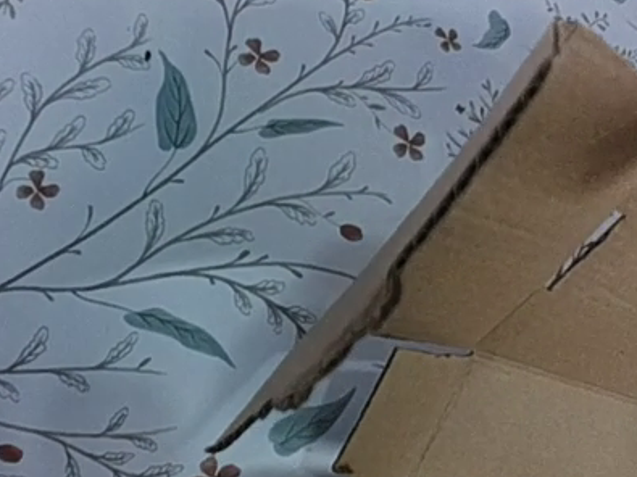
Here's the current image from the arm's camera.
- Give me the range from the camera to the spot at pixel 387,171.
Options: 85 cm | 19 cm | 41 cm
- 19 cm
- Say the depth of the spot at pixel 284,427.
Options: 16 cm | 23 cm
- 16 cm
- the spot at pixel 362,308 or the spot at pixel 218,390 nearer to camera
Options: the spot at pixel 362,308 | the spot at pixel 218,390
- the spot at pixel 362,308
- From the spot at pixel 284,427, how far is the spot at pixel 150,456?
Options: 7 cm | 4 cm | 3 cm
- 4 cm
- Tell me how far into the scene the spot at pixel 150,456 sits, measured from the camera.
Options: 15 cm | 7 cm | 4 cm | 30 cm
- 15 cm
